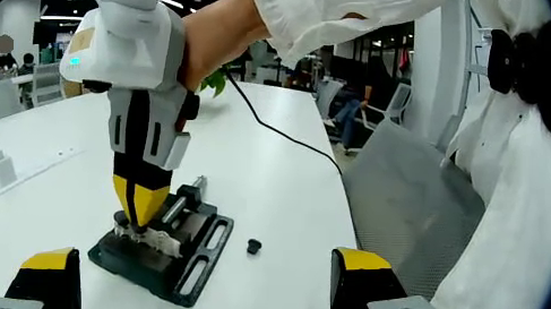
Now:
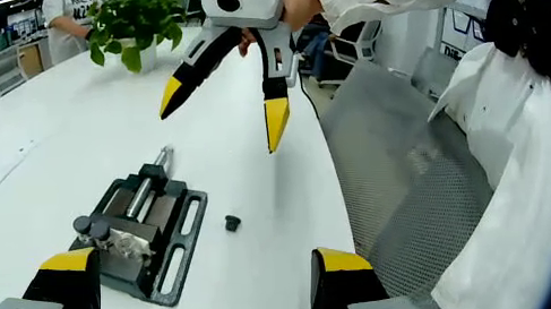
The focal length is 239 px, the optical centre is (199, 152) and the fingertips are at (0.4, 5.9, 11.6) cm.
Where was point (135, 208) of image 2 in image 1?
[170, 217]
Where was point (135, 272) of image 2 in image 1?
[162, 267]
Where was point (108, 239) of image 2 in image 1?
[143, 233]
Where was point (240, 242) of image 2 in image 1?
[259, 263]
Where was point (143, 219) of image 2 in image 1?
[176, 227]
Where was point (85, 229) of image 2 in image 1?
[124, 221]
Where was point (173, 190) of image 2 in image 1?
[205, 211]
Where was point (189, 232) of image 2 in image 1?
[214, 248]
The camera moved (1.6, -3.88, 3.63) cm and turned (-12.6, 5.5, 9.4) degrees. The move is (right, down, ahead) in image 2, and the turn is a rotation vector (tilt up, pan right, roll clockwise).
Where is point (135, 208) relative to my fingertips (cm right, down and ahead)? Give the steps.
Match in image 1: (170, 217)
Lens distortion: small
Corrected for the turn = (170, 217) rotated by (12.6, -5.5, -9.4) degrees = (154, 169)
Shift in y = 169 − 208 = -39 px
Pixels from centre = 169 − 152 = 17 px
Depth = (focal length × move down − pixels from centre × move ahead) / shift = (239 × (-3.88) − 17 × 3.63) / (-39) = (-927.32 − 61.71) / (-39) = -989.03 / (-39) = 25.4 cm
Right of the camera ≈ -7.2 cm
Down from the camera ≈ 6.3 cm
From the fingertips = (right, down, depth) − fingertips = (-7.2, 6.3, 25.4) − (0.4, 5.9, 11.6) = (-7.6, 0.4, 13.8) cm
Would the fingertips close on that exact spot? no
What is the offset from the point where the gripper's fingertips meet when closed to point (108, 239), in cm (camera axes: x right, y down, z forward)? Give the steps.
Match in image 1: (143, 233)
Lens distortion: large, but it mostly cancels out here
Corrected for the turn = (143, 233) rotated by (12.6, -5.5, -9.4) degrees = (131, 189)
Shift in y = 189 − 239 = -50 px
Pixels from centre = 189 − 152 = 37 px
Depth = (focal length × move down − pixels from centre × move ahead) / shift = (239 × (-3.88) − 37 × 3.63) / (-50) = (-927.32 − 134.31) / (-50) = -1061.63 / (-50) = 21.2 cm
Right of the camera ≈ -9.0 cm
Down from the camera ≈ 8.5 cm
From the fingertips = (right, down, depth) − fingertips = (-9.0, 8.5, 21.2) − (0.4, 5.9, 11.6) = (-9.4, 2.6, 9.6) cm
Would the fingertips close on that exact spot? no
